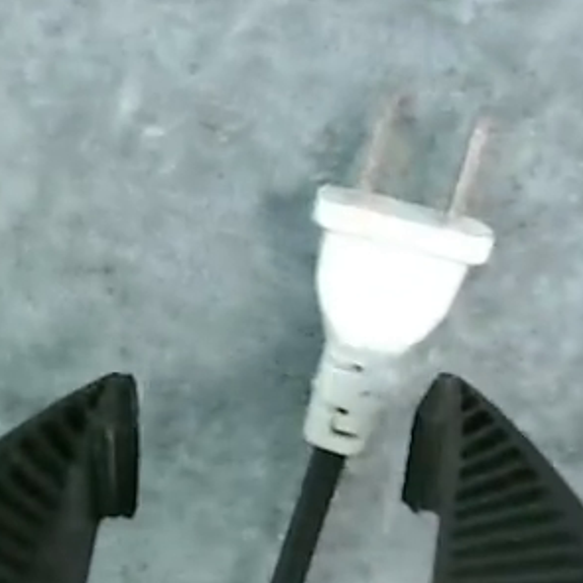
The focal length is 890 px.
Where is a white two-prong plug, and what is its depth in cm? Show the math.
Pixel: (398, 257)
Edges: (317, 277), (461, 282)
Apparent size = sqrt((461 - 317)^2 + (282 - 277)^2) = 144 px
Real size ≈ 2.2 cm
Distance = focal length * real size / apparent size = 890 * 2.2 / 144 = 13.6 cm
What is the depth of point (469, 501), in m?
0.098
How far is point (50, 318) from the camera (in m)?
0.164
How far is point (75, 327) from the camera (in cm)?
16.4
